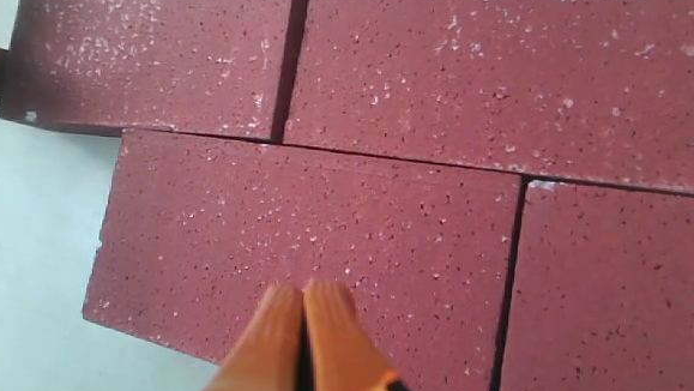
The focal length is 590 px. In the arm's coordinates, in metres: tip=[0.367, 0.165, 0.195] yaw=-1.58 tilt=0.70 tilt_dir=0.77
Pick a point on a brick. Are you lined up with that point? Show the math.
Brick: pixel (538, 56)
Going straight down, the gripper lands at: (487, 285)
Error right in the picture ~ 0.022 m
Error up in the picture ~ 0.101 m
Picture right, in the arm's axes = (cos(yaw), sin(yaw)) = (cos(-1.58), sin(-1.58)) = (-0.009, -1.000)
Picture up, in the arm's axes = (-sin(yaw), cos(yaw)) = (1.000, -0.009)
Move = error right * picture right + error up * picture up = 0.022 * (-0.009, -1.000) + 0.101 * (1.000, -0.009) = (0.101, -0.023) m
Goal = tip + move = (0.367, 0.165) + (0.101, -0.023) = (0.468, 0.142) m
Length of the move = sqrt(0.101**2 + (-0.023)**2) = 0.104 m
Lined up (within 0.02 m)? 0.104 >= 0.02, so no
